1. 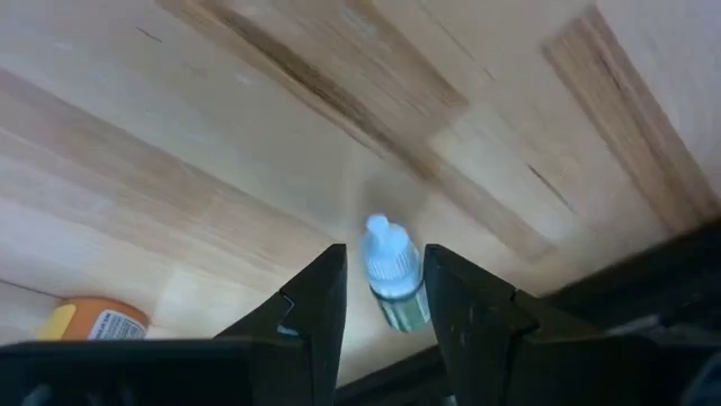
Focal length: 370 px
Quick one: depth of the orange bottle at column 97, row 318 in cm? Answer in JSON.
{"answer_cm": 13.6}
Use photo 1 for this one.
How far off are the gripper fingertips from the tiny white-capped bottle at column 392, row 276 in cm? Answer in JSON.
{"answer_cm": 0.5}
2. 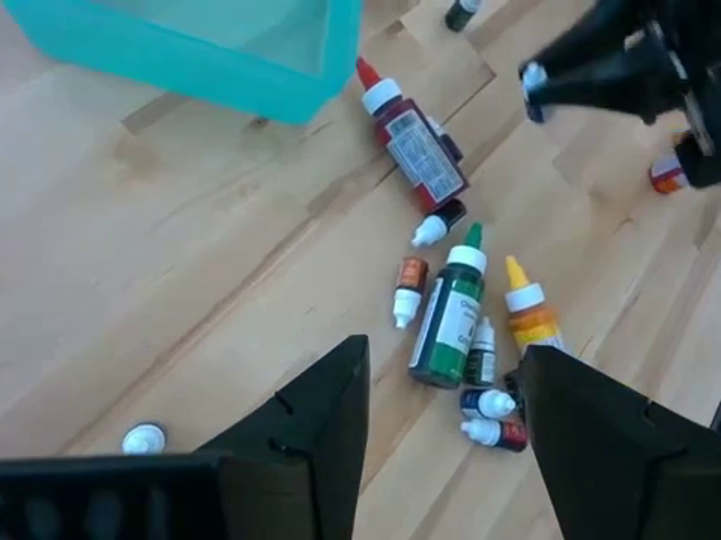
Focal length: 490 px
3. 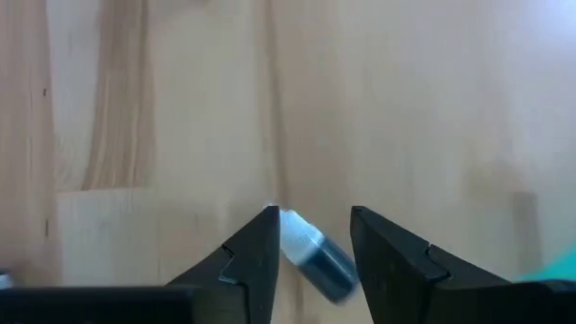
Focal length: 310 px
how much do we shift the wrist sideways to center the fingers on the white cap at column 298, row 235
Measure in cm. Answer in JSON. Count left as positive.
{"left_cm": 0.8}
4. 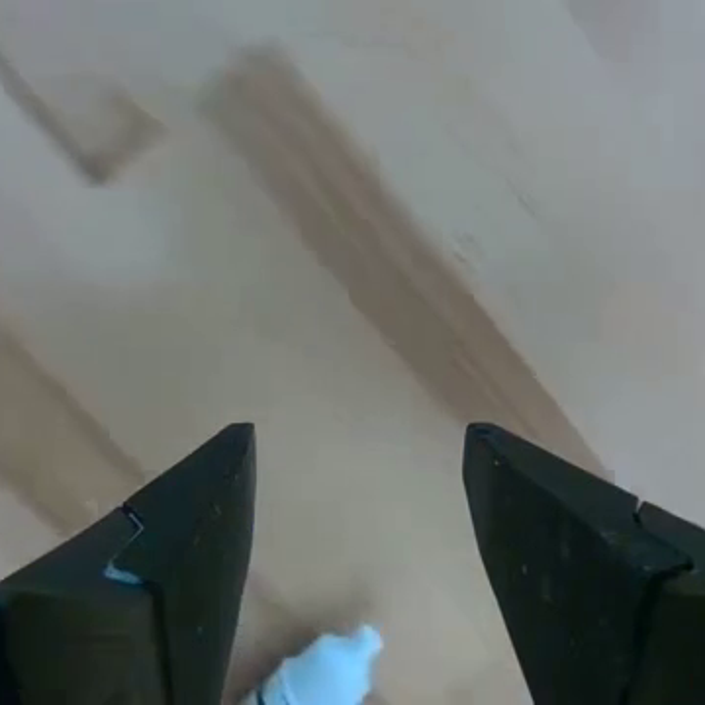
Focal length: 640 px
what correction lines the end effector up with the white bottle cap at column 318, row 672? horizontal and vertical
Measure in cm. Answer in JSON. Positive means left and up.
{"left_cm": 1.0, "up_cm": -5.3}
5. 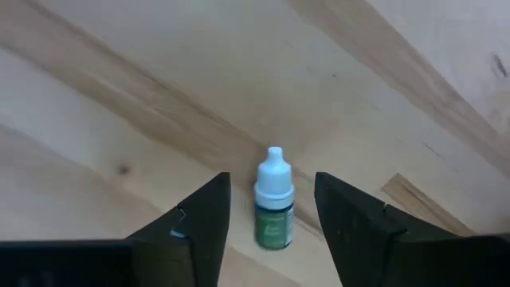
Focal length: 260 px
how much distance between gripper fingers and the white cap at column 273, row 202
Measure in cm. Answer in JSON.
{"answer_cm": 1.7}
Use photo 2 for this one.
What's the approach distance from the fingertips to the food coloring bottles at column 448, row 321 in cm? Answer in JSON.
{"answer_cm": 19.0}
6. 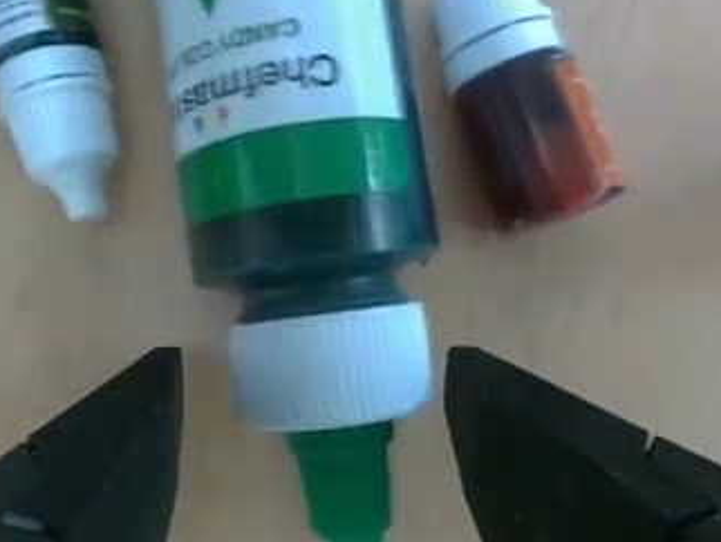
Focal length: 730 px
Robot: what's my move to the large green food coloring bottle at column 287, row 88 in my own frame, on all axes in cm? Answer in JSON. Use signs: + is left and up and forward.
{"left_cm": 0.7, "up_cm": 4.5, "forward_cm": -0.7}
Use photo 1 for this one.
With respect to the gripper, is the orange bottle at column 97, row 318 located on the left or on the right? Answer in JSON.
{"answer": "left"}
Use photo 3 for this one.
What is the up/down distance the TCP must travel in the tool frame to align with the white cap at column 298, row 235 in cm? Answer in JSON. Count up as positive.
{"up_cm": -1.6}
